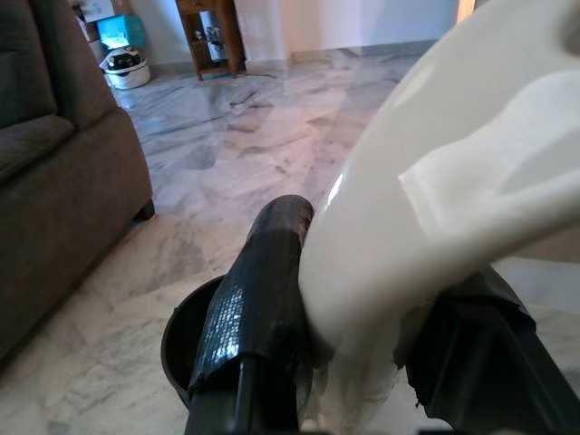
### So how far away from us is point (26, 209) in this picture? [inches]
36.7 in.

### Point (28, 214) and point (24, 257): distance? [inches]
4.5 in.

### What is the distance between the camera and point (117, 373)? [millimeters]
969 mm.

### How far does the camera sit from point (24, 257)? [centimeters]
94.6 cm.

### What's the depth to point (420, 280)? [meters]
0.063 m.

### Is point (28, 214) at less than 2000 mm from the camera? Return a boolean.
True

